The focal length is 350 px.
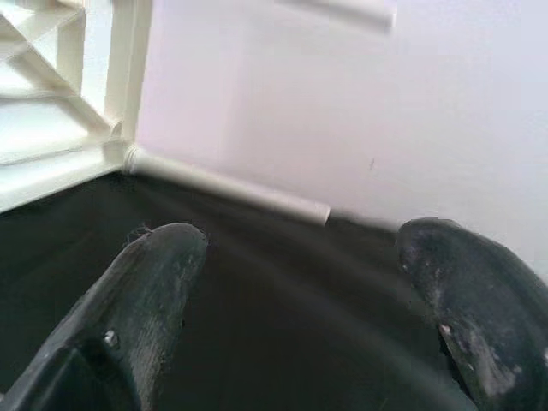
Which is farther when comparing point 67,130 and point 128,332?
point 67,130

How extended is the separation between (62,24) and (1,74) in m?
0.091

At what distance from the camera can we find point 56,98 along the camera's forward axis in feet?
1.303

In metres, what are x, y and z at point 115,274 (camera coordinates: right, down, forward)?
(-0.031, 0.014, 0.067)

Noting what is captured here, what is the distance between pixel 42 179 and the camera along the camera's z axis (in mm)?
418

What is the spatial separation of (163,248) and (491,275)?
0.223ft

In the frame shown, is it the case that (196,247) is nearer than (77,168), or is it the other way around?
(196,247)

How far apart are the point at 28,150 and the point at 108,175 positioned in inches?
7.08

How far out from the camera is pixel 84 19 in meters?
0.398

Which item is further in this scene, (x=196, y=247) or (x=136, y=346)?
(x=196, y=247)

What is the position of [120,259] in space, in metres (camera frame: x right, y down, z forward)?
(-0.035, 0.013, 0.078)

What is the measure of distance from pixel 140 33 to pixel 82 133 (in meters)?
0.174

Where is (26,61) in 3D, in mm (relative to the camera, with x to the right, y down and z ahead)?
(-245, -138, 342)

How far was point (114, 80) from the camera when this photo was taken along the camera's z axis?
49.6 centimetres

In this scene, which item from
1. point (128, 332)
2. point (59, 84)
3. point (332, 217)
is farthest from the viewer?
point (332, 217)

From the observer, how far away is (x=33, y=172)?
40.0 centimetres

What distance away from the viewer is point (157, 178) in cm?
59.7

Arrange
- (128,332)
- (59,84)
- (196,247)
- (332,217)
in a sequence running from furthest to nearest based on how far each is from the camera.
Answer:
(332,217), (59,84), (196,247), (128,332)

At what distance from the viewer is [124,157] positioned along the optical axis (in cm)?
58.8

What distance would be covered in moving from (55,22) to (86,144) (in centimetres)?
16.9

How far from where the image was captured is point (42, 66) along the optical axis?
0.363 m

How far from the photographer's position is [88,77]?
440 mm

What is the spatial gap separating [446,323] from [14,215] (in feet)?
1.458
